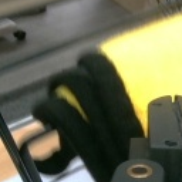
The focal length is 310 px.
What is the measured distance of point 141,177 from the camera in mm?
65

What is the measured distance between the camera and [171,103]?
0.10m

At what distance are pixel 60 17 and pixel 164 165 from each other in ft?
6.59

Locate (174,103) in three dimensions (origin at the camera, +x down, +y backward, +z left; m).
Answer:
(0.004, -0.098, -0.027)

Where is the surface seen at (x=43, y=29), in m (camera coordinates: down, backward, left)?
(-0.367, -1.929, 0.273)

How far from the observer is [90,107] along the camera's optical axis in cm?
12.8

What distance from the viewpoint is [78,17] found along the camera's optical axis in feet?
6.57

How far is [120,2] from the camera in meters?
2.05

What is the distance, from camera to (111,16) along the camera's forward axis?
1997mm

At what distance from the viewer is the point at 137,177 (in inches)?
2.58

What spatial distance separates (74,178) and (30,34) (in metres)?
1.57

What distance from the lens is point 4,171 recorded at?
45.6 cm

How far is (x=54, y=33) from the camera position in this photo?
1885mm

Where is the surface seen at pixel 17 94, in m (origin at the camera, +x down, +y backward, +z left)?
(0.018, -1.508, 0.331)

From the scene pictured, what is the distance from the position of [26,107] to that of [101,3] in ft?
3.40

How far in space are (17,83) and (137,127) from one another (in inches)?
59.59
